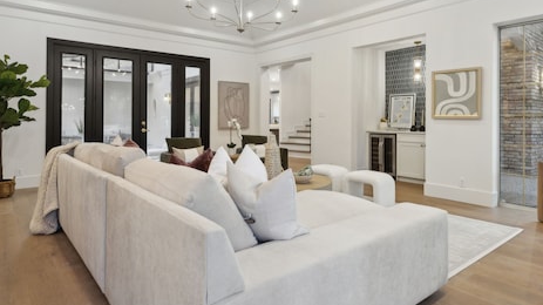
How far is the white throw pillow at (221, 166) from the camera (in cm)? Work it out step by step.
Endpoints: (226, 149), (215, 179)
Physical size ≈ 21.4 cm
Size in pixels = sqrt((226 - 215)^2 + (179 - 149)^2) = 32 px
Focal length ≈ 350 px
Distance from the camera = focal length * physical size / size in pixels = 350 * 21.4 / 32 = 234.1 cm
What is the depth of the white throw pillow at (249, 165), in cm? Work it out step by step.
Endpoints: (236, 159), (267, 179)
Physical size ≈ 23.3 cm
Size in pixels = sqrt((267 - 236)^2 + (179 - 159)^2) = 37 px
Distance from the camera = focal length * physical size / size in pixels = 350 * 23.3 / 37 = 220.4 cm
